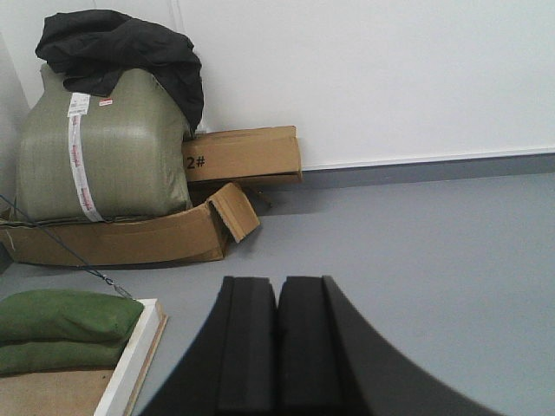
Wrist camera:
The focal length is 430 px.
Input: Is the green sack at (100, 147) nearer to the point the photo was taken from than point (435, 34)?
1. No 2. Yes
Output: 2. Yes
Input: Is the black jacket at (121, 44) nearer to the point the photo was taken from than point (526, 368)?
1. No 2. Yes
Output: 1. No
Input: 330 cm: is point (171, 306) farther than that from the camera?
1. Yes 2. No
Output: 2. No
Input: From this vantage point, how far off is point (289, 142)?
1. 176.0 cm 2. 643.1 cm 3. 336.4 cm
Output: 1. 176.0 cm
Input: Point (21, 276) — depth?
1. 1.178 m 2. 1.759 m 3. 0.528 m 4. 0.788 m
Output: 2. 1.759 m
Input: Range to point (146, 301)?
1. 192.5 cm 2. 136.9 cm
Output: 2. 136.9 cm
